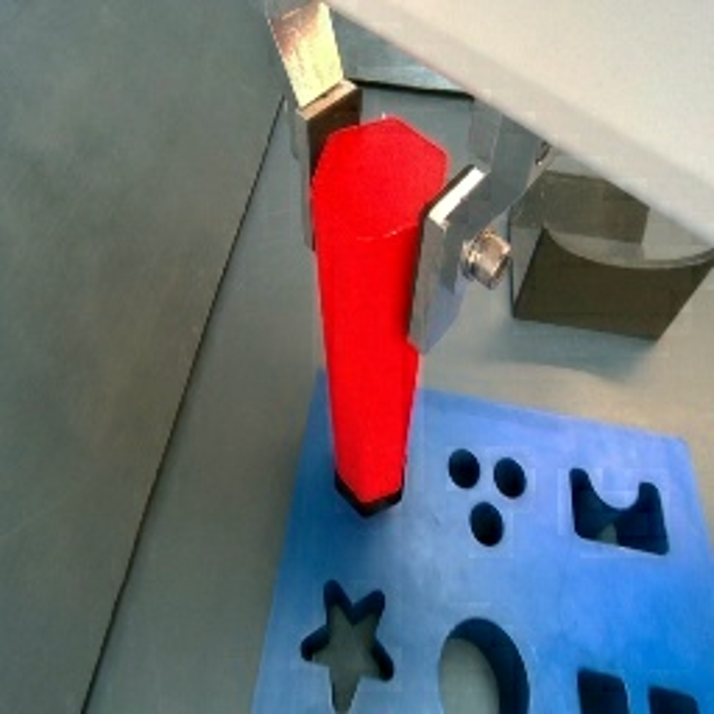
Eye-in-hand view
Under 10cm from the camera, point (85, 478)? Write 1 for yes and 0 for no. 0
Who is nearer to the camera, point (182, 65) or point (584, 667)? point (584, 667)
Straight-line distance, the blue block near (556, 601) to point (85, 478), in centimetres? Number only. 27.3
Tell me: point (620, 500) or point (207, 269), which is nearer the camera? point (620, 500)
